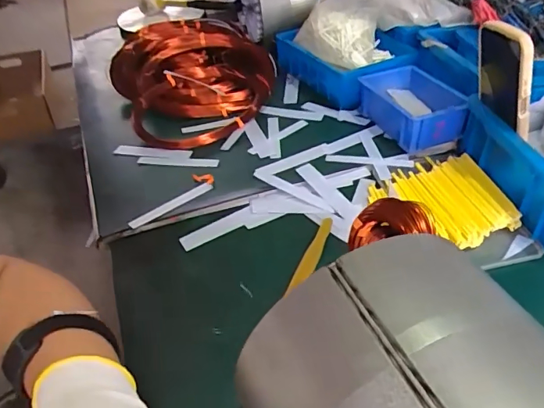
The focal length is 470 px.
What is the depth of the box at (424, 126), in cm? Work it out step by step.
Endpoints: (359, 107), (468, 107)
Actual span ≈ 14.9 cm
Span in pixels = 468 - 359 = 109 px
Depth = focal length · actual span / span in pixels = 470 · 14.9 / 109 = 64.2 cm
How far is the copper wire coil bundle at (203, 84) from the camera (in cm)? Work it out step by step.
Endpoints: (109, 77), (275, 77)
Actual span ≈ 27.1 cm
Span in pixels = 275 - 109 = 166 px
Depth = focal length · actual span / span in pixels = 470 · 27.1 / 166 = 76.7 cm
